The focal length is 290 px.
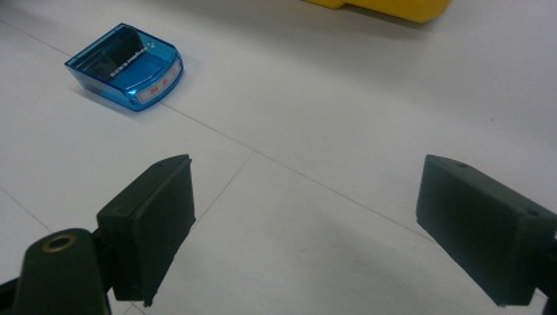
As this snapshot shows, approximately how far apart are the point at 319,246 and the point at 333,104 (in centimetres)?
8.8

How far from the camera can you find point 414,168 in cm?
15.1

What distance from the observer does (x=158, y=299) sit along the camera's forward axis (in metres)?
0.122

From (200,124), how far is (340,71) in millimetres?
99

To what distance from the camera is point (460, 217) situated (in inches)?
2.99

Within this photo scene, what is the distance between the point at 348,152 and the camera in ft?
0.519

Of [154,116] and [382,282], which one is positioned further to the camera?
[154,116]

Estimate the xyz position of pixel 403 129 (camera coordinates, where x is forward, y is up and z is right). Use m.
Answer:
(0.165, 0.016, 0.073)

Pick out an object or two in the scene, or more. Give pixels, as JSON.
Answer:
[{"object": "small clear-blue box", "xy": [128, 64]}]

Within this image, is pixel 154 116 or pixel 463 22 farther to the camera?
pixel 463 22

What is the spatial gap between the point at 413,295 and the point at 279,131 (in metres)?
0.104

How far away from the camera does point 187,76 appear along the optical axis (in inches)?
7.79

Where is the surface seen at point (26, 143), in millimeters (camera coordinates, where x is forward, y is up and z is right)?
(173, 8, -153)

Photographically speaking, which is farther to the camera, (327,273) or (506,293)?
(327,273)

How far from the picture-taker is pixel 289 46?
8.24 inches

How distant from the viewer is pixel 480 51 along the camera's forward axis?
19.8 cm

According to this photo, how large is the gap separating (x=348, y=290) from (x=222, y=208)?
0.070 m

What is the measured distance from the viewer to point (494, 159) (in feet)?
0.497
